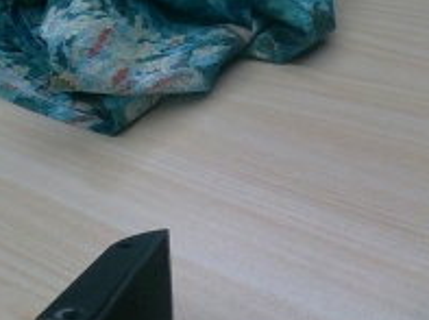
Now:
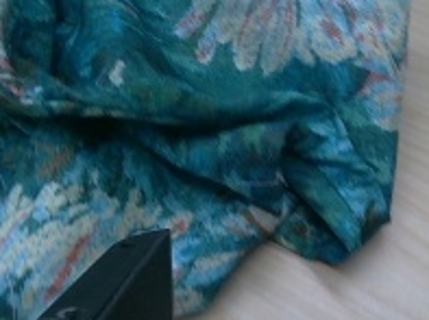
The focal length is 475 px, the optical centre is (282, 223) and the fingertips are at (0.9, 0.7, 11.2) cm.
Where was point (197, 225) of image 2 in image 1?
[189, 38]
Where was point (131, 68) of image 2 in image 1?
out of view
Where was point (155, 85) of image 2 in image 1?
out of view
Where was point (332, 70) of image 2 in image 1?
out of view
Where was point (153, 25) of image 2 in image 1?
out of view
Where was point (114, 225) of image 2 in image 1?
[127, 31]
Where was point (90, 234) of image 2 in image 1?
[112, 29]
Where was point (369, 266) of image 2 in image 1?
[327, 61]
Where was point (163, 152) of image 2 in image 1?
out of view
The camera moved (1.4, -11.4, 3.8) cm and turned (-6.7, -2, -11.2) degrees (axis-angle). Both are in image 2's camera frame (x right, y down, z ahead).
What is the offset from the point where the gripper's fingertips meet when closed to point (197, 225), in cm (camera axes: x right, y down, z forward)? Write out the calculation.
Match in image 1: (189, 38)
Lens distortion: small
Without the rotation = (189, 38) rotated by (6.7, 2, 11.2) degrees = (246, -42)
Parallax in y = -42 − 225 = -267 px
Pixels from centre = -42 − 223 = -265 px
Depth = (focal length × move down − pixels from centre × move ahead) / parallax = (475 × (-11.4) − (-265) × 3.8) / (-267) = (-5415 − (-1007)) / (-267) = -4408 / (-267) = 16.5 cm
Right of the camera = (x − centre x) × depth / focal length = (197 − 282) × 16.5 / 475 = -3.0 cm
Down from the camera = (y − centre y) × depth / focal length = (225 − 223) × 16.5 / 475 = 0.1 cm
From the fingertips = (right, down, depth) − fingertips = (-3.0, 0.1, 16.5) − (0.9, 0.7, 11.2) = (-3.9, -0.6, 5.3) cm
Between the fingers? no
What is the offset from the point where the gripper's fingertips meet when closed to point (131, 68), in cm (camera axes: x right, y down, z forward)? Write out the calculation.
Match in image 1: out of view, so can't triangulate
Depth ≈ 14.1 cm
Right of the camera = (x − centre x) × depth / focal length = (131 − 282) × 14.1 / 475 = -4.5 cm
Down from the camera = (y − centre y) × depth / focal length = (68 − 223) × 14.1 / 475 = -4.6 cm
From the fingertips = (right, down, depth) − fingertips = (-4.5, -4.6, 14.1) − (0.9, 0.7, 11.2) = (-5.4, -5.3, 2.9) cm
Between the fingers? no
